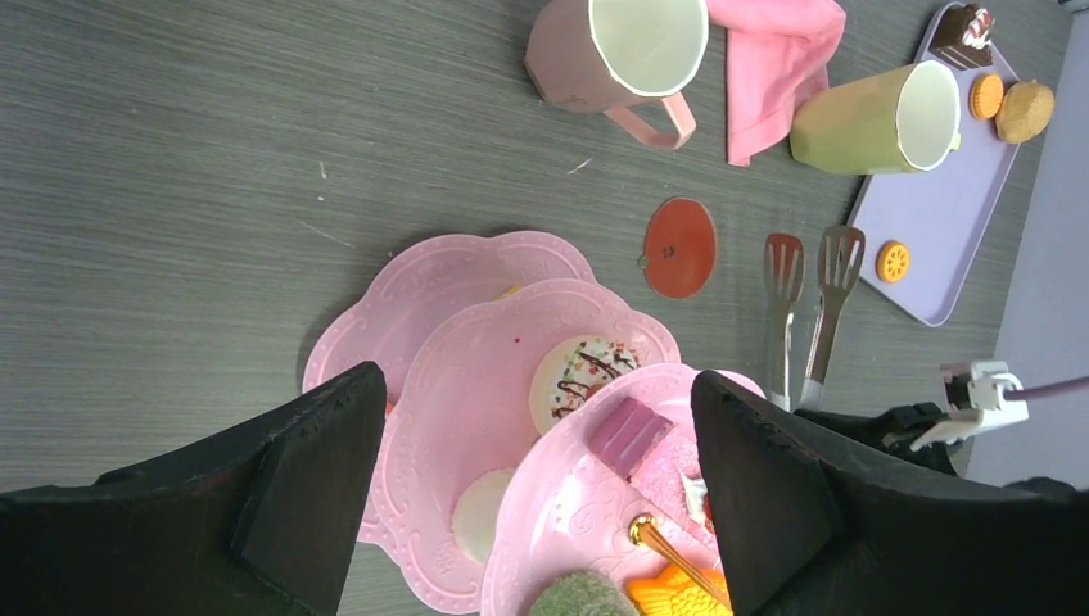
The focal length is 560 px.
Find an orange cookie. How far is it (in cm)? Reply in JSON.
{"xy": [988, 90], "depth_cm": 62.0}
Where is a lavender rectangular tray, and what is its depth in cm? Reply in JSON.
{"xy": [923, 211], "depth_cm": 62.0}
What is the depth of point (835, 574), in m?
0.076
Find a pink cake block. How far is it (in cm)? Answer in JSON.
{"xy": [633, 429], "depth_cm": 20.3}
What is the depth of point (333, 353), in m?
0.360
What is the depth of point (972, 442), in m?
0.769
